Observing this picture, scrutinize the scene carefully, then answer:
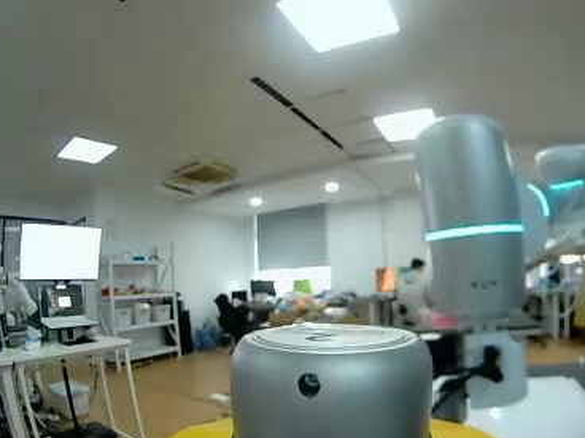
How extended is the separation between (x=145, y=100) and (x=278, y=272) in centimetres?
409.3

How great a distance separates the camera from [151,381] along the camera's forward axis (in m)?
3.264

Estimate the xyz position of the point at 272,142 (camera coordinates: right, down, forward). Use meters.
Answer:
(-0.238, -0.885, 3.791)

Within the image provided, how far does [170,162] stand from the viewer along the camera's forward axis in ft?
13.453

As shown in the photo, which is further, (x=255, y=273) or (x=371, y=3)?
(x=255, y=273)

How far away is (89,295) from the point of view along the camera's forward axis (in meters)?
4.287

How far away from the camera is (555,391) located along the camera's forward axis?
46.9cm

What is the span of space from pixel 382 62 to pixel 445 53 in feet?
1.627

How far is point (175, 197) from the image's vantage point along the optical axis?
18.119ft

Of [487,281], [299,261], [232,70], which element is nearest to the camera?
[487,281]

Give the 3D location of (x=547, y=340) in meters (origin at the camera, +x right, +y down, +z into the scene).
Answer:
(3.358, 1.492, 3.296)

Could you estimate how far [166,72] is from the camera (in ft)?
7.680

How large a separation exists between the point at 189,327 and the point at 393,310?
3.269m

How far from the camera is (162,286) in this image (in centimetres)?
513.8

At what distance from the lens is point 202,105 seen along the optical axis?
9.493ft

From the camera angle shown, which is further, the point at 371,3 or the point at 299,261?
the point at 299,261

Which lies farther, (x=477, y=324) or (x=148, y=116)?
(x=148, y=116)

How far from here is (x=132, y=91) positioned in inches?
98.12

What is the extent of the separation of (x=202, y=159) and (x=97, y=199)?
1878 mm

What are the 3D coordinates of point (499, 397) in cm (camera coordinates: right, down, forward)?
(18.4, 15.5, 22.7)

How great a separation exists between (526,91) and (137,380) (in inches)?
199.38

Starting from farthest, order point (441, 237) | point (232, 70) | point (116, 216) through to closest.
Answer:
point (116, 216) > point (232, 70) > point (441, 237)

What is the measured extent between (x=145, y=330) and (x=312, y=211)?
3430 mm
